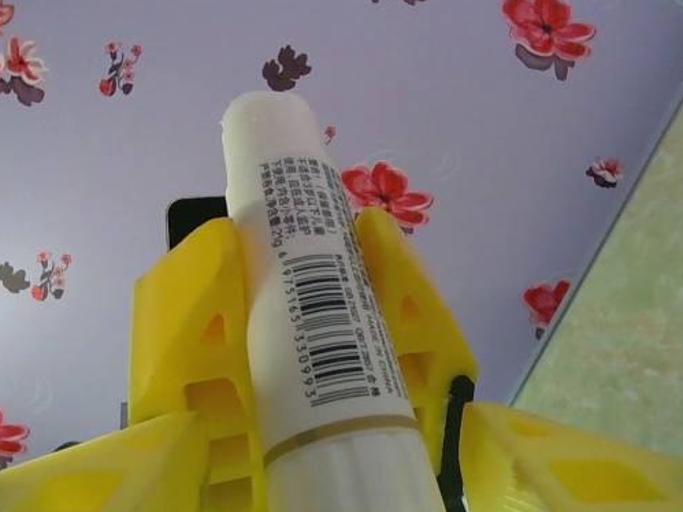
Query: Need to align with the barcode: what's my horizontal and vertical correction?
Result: Left 0.1 centimeters / up 2.2 centimeters
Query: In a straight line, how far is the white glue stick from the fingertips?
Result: 2.3 centimeters
